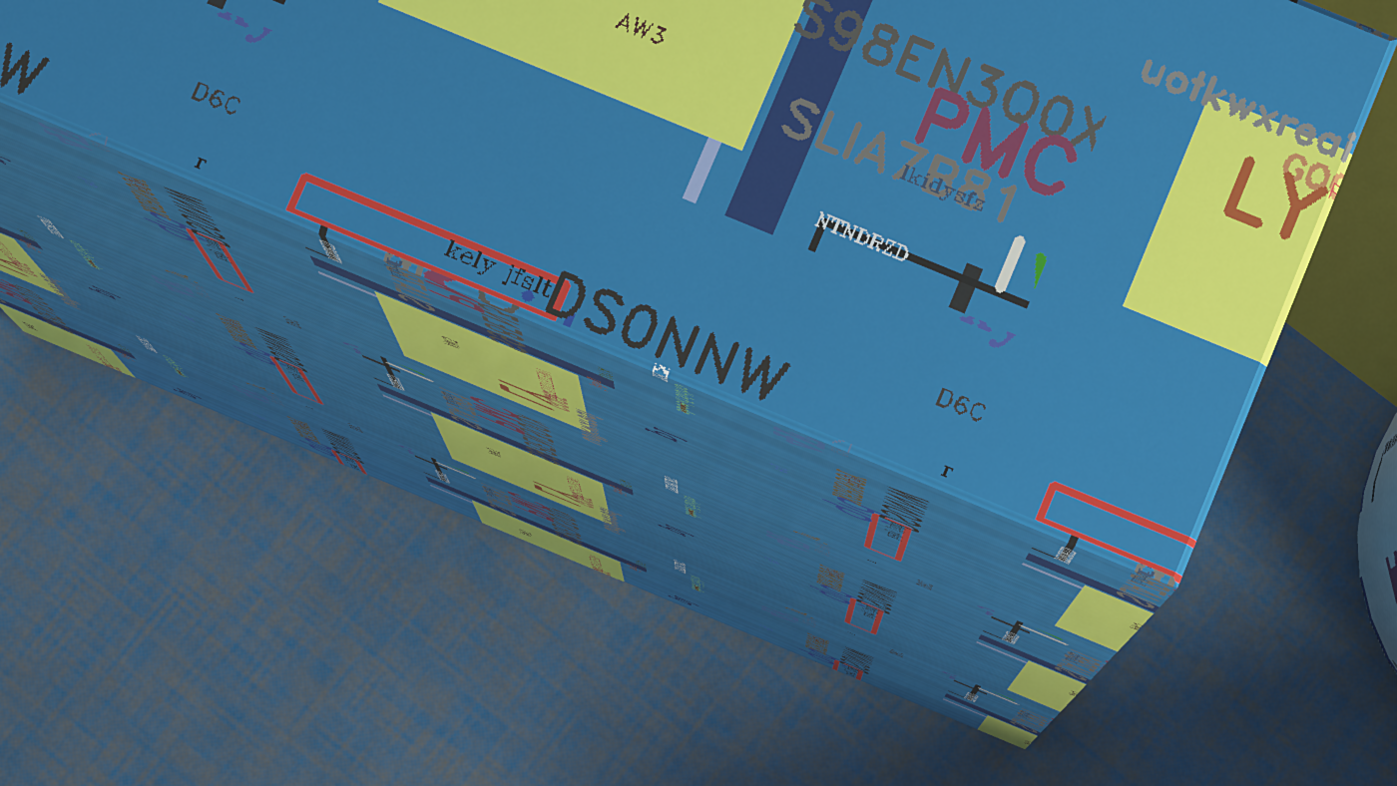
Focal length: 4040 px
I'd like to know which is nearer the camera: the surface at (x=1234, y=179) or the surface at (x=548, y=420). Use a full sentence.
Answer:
Of the surface at (x=548, y=420) and the surface at (x=1234, y=179), the one nearer the lens is the surface at (x=1234, y=179).
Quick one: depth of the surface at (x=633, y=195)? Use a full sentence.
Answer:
The distance from the camera to the surface at (x=633, y=195) is 40.7 centimetres.
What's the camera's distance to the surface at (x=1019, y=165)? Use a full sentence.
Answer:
By my estimate, the surface at (x=1019, y=165) is 40.7 centimetres from the camera.
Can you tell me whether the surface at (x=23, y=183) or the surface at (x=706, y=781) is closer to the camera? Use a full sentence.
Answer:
Of the surface at (x=23, y=183) and the surface at (x=706, y=781), the lower depth value goes to the surface at (x=23, y=183).
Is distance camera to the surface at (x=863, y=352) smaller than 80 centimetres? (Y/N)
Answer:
Y
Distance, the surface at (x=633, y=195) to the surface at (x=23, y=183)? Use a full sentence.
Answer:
The direct distance between the surface at (x=633, y=195) and the surface at (x=23, y=183) works out to 8.9 centimetres.
